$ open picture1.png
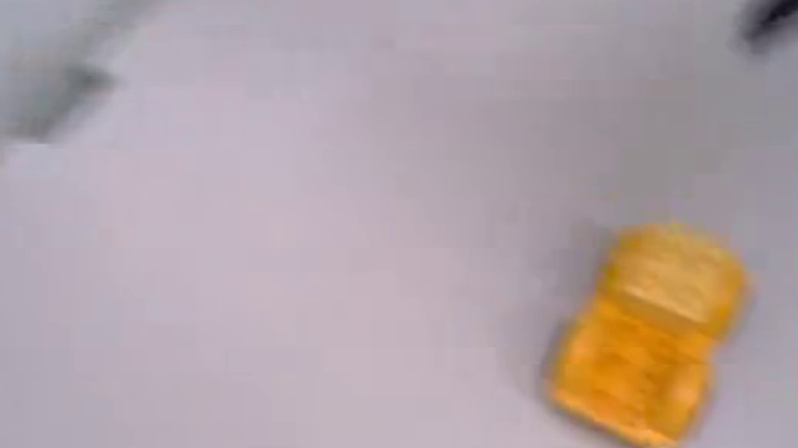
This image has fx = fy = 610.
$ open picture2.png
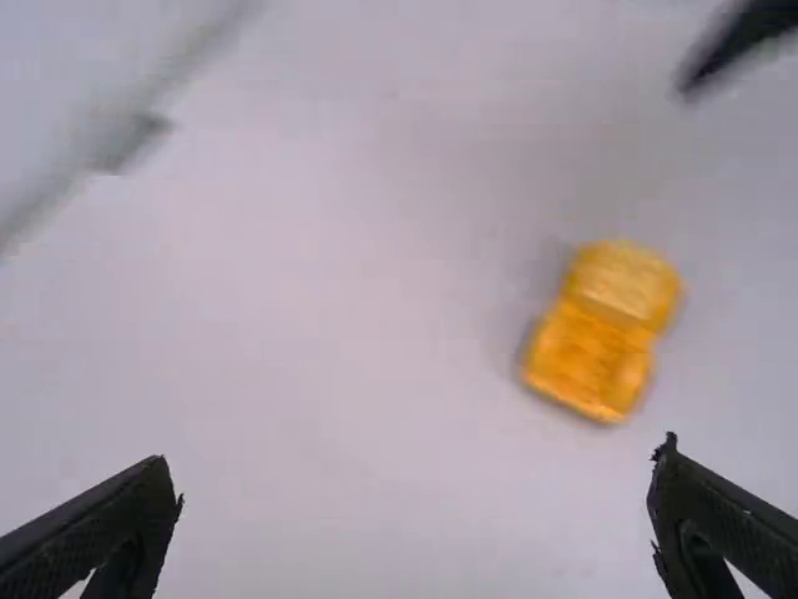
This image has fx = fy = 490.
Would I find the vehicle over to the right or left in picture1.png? right
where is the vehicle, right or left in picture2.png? right
